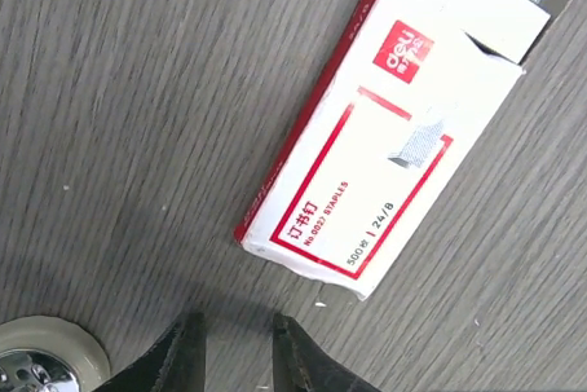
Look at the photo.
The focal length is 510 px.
how long the red-and-white printed box at (406, 95) in real life
Give it in centimetres.
Answer:
6.6 centimetres
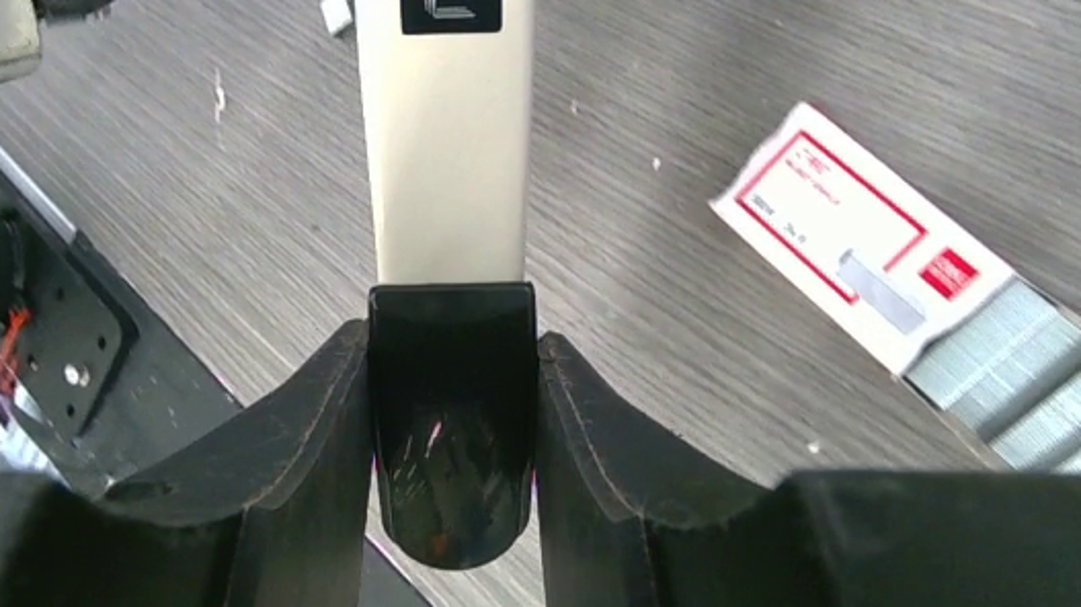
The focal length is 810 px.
how long the red-and-white box at (868, 249) in real life
Give it in centimetres.
Answer:
6.7 centimetres
